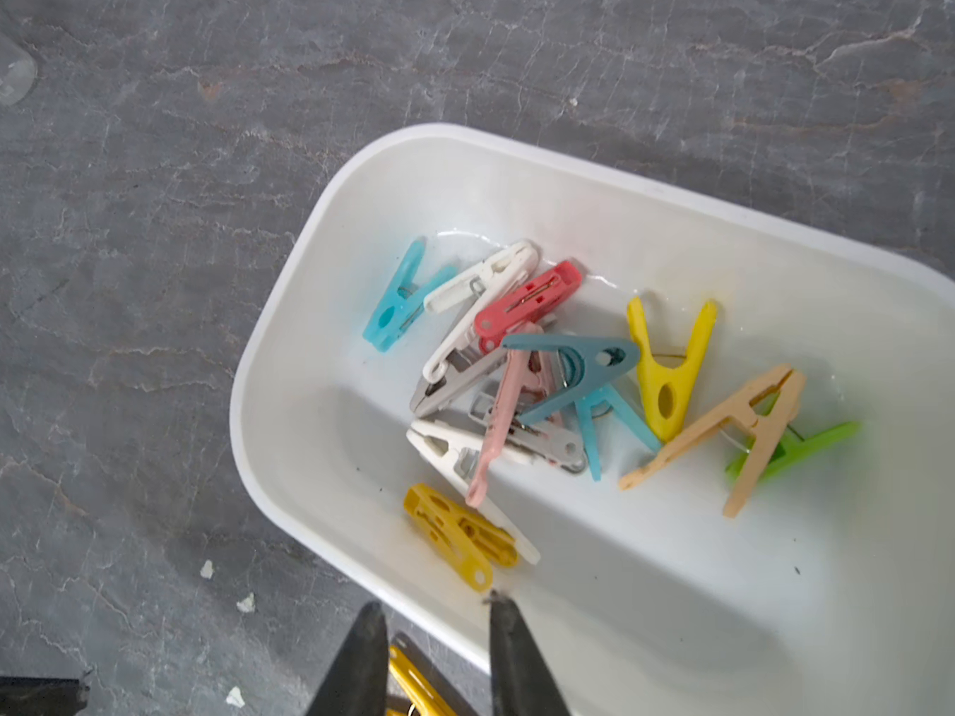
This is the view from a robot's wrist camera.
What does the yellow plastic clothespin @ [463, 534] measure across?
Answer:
about 0.024 meters
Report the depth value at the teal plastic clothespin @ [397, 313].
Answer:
about 0.242 meters
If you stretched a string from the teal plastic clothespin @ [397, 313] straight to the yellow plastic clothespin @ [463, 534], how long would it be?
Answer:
about 0.104 meters
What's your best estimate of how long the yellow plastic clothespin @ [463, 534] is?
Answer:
about 0.046 meters
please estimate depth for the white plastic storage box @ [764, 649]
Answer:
about 0.184 meters
